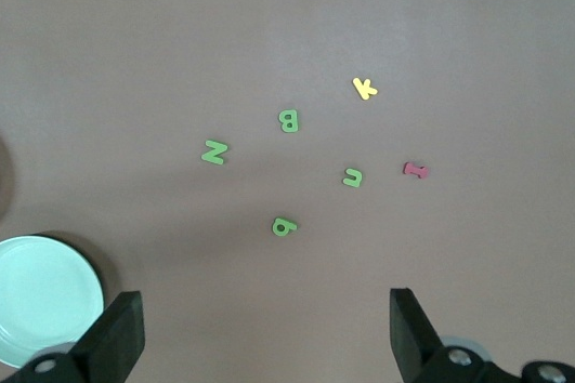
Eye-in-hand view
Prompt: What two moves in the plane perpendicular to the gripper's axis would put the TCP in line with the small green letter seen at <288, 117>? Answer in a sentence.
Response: I'd say 0.007m right and 0.046m up.

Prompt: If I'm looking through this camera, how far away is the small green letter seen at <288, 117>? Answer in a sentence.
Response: It's 0.591m away.

